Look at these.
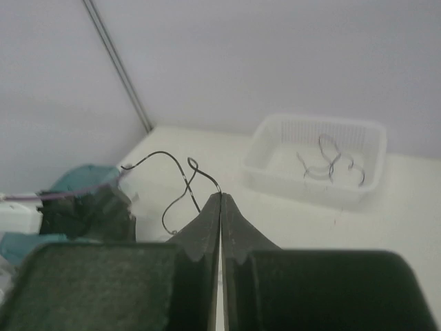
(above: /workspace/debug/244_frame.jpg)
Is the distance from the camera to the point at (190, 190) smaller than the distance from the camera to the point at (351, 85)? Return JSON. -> {"estimate": false}
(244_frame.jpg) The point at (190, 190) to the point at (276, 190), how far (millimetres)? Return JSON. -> {"estimate_mm": 292}
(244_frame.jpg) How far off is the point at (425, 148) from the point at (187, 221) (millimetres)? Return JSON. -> {"estimate_mm": 720}
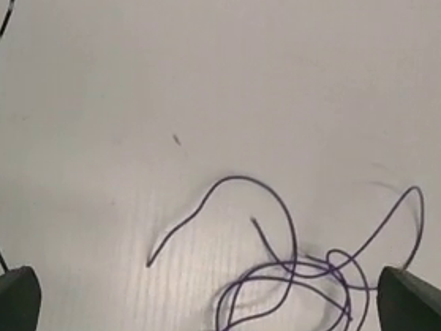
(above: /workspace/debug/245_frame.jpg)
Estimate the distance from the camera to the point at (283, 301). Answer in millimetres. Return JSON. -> {"estimate_mm": 368}
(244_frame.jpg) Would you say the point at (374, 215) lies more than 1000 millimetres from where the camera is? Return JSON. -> {"estimate": false}
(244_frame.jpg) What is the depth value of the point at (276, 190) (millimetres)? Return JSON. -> {"estimate_mm": 829}
